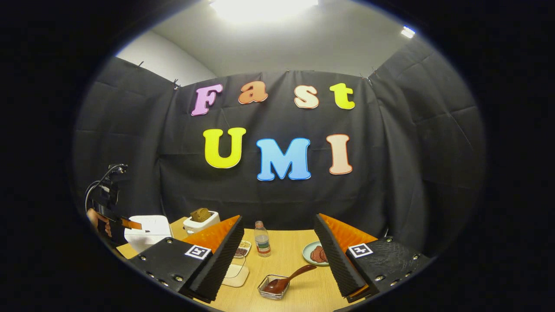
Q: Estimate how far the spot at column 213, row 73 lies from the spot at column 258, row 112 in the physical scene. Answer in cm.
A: 228.5cm
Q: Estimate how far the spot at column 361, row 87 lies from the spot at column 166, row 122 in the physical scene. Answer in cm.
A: 174.6cm
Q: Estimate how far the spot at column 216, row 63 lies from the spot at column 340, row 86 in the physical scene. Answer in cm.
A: 229.6cm
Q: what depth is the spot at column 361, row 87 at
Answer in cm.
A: 99.2cm
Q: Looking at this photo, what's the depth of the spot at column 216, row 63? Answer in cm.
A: 180.7cm
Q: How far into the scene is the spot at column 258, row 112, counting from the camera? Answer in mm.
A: 948mm
